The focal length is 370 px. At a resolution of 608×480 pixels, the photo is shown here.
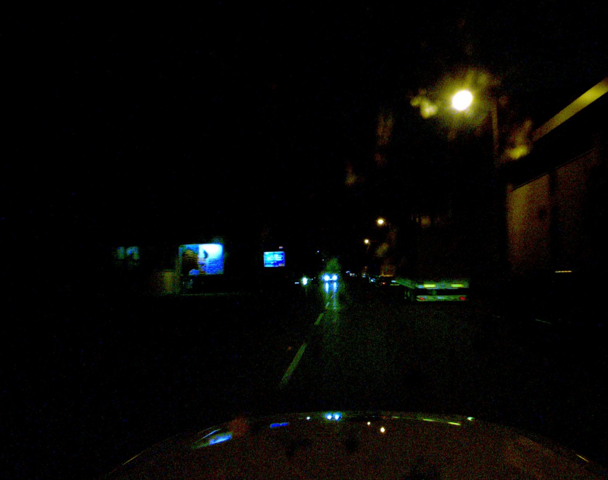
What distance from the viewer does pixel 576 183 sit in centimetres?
1450

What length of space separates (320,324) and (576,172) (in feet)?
41.2

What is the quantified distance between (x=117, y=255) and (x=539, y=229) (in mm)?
25443

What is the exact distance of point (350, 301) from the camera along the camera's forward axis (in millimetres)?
19723

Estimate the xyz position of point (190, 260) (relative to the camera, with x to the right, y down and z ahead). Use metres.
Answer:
(-9.57, 1.76, 32.82)

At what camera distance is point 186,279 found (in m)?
36.0

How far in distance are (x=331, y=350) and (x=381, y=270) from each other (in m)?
25.7

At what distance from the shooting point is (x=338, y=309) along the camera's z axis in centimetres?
1514

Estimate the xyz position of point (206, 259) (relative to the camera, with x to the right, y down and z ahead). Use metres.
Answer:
(-8.19, 1.63, 32.68)

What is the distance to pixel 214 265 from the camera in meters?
32.5

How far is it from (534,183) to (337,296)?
13.1 m

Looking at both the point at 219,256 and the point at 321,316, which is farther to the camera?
the point at 219,256

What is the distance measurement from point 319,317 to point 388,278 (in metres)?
23.9

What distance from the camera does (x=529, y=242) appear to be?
1837 centimetres

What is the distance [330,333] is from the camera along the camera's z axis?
9062 millimetres

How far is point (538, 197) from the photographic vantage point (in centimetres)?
1754

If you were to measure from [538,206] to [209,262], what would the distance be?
81.9ft

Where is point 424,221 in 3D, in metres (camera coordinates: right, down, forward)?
(14.46, -2.28, 43.94)

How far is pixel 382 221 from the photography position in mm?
59739
